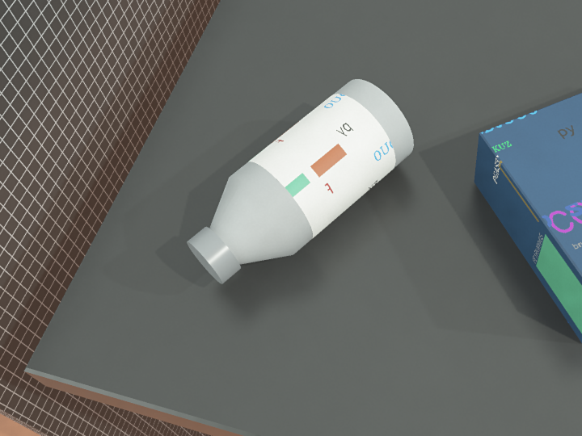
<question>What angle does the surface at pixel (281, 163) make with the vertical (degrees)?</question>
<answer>About 88 deg</answer>
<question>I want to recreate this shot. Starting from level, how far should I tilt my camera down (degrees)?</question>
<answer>About 56 deg</answer>
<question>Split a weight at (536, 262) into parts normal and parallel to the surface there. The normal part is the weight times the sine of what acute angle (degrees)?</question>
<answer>About 0 deg</answer>
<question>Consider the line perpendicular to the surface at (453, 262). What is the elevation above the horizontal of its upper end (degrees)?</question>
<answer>About 90 deg</answer>
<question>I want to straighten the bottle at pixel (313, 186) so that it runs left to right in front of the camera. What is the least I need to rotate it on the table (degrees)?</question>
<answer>About 41 deg</answer>
